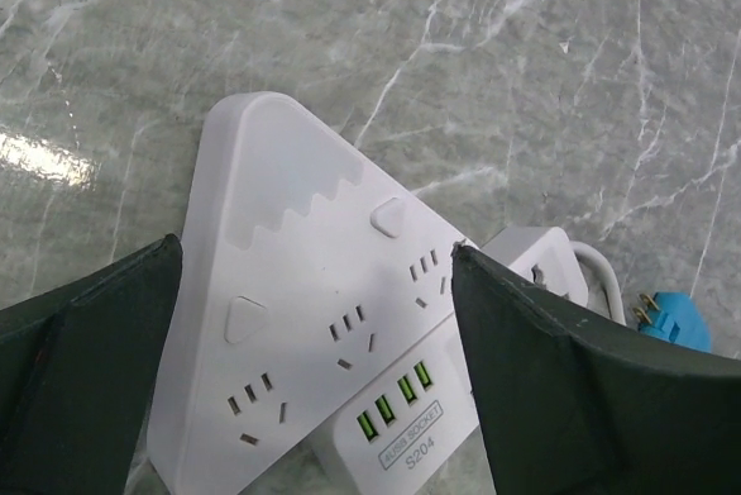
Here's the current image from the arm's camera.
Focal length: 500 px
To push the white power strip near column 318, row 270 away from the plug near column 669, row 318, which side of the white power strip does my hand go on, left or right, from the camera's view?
right
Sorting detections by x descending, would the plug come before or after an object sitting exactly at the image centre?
before
